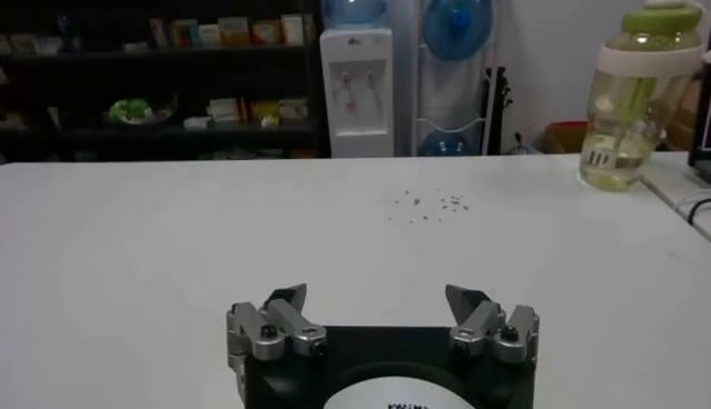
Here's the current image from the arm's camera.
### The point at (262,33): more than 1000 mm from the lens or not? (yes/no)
Yes

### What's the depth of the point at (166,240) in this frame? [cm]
49.8 cm

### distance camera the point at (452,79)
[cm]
189.2 cm

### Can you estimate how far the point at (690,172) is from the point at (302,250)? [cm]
59.6 cm

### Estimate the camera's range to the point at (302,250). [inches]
18.1 in

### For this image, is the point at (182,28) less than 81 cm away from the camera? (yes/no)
No

